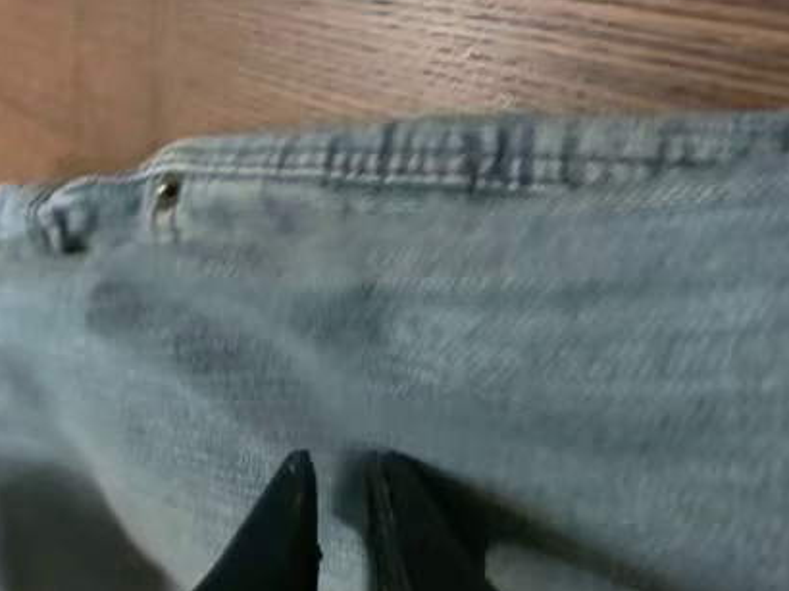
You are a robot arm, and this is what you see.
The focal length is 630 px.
Lateral shift needed to align the end effector with the pale blue denim garment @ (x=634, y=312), in m? No need to be exact.
Answer:
0.05 right
